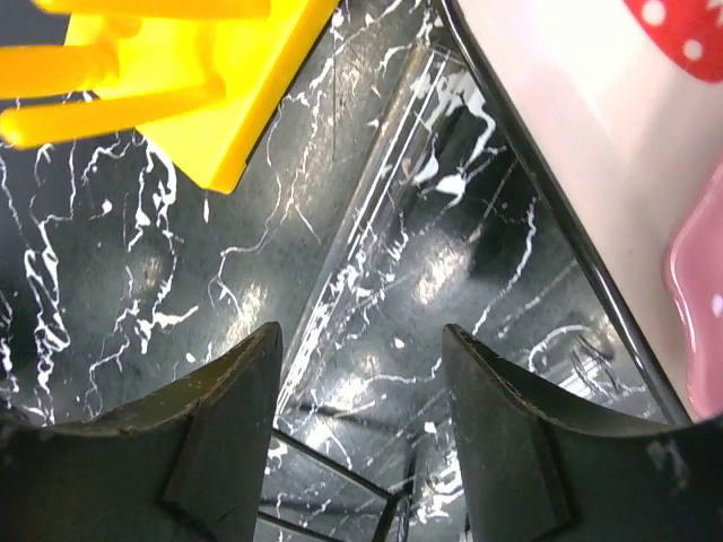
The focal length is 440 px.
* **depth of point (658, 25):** 11.1 cm.
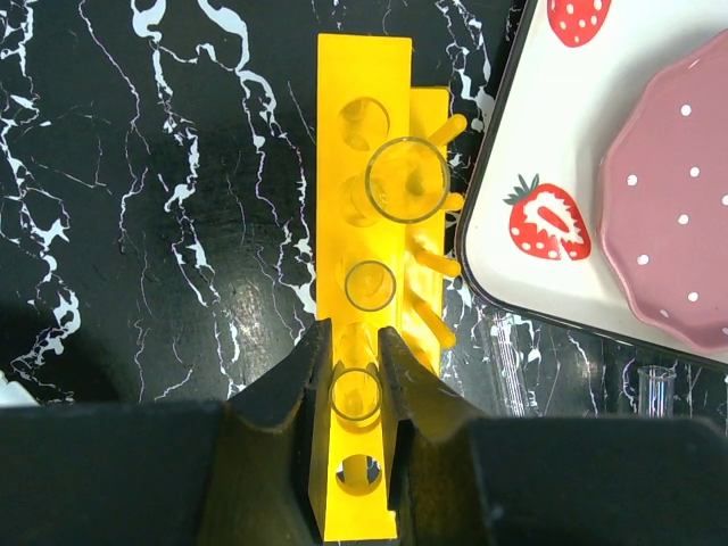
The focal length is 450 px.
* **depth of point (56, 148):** 26.2 cm.
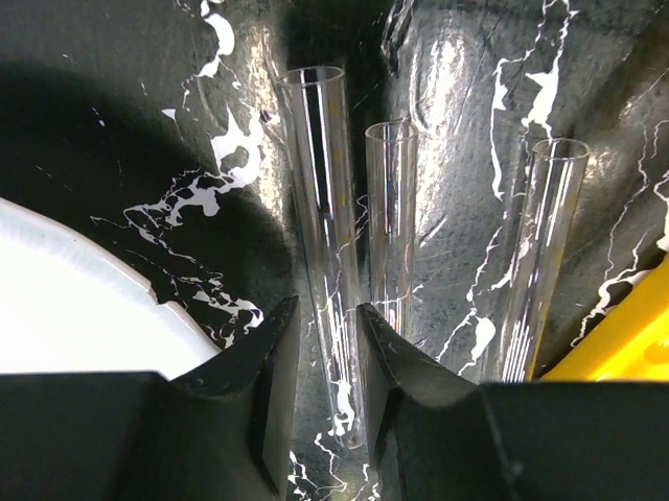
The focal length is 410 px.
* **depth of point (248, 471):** 6.5 cm.
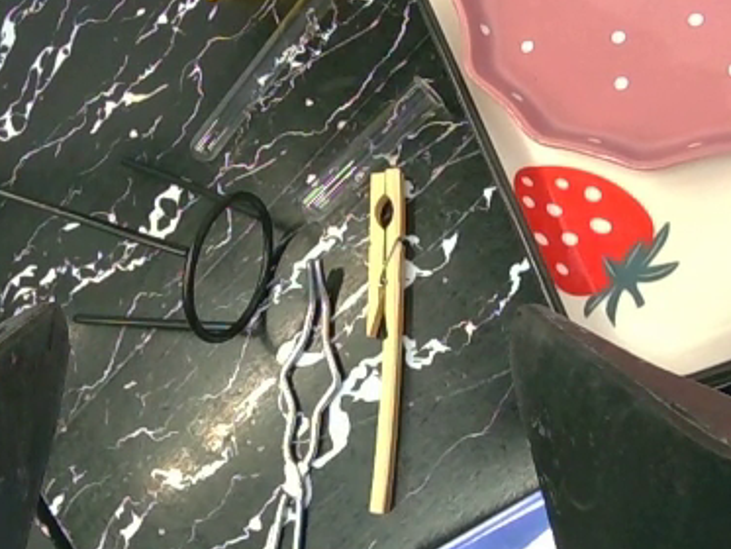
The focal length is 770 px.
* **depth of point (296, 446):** 42.1 cm.
